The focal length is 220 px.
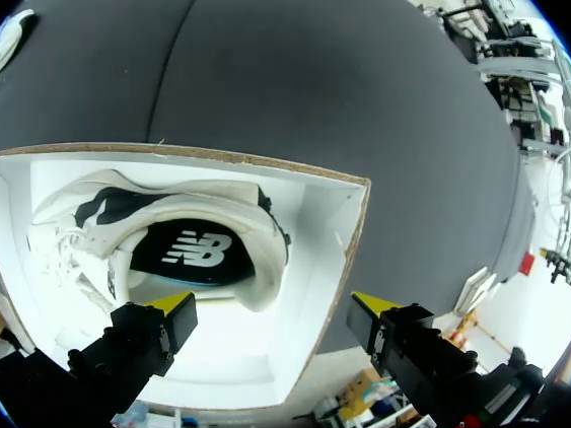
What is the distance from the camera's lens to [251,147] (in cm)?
20.5

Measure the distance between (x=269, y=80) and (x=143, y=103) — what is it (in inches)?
5.19

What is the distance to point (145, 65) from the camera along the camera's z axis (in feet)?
0.48

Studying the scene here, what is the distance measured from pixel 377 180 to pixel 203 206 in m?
0.22

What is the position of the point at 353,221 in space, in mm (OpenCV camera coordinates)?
(47, 5, 144)

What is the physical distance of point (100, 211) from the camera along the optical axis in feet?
0.39

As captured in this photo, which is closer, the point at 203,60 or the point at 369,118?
the point at 203,60

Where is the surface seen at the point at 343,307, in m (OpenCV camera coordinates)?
(0.093, 0.148, 0.309)

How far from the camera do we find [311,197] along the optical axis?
0.689 feet

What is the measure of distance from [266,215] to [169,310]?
9.4 cm

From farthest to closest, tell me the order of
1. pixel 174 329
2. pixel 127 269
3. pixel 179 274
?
1. pixel 179 274
2. pixel 127 269
3. pixel 174 329

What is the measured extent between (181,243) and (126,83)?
0.18 m

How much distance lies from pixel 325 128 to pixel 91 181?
261mm

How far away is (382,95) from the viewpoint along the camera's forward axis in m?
0.23

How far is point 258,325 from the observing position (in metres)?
0.26

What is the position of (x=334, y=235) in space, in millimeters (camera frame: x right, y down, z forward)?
(38, 17, 162)

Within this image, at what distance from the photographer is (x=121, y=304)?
3.49 inches

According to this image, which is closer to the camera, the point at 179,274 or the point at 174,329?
the point at 174,329

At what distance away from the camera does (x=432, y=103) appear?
25.8 cm

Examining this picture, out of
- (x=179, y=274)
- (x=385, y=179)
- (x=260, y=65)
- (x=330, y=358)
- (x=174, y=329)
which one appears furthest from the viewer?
(x=330, y=358)

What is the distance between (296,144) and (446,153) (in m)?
0.29

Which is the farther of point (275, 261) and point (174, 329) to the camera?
point (275, 261)

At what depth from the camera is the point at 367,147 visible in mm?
243
